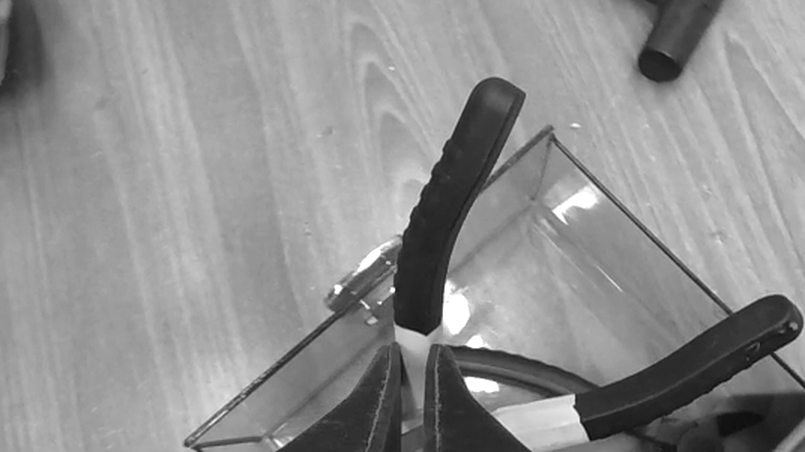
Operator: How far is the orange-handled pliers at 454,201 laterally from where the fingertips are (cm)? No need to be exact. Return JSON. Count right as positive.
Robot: {"right_cm": 1}
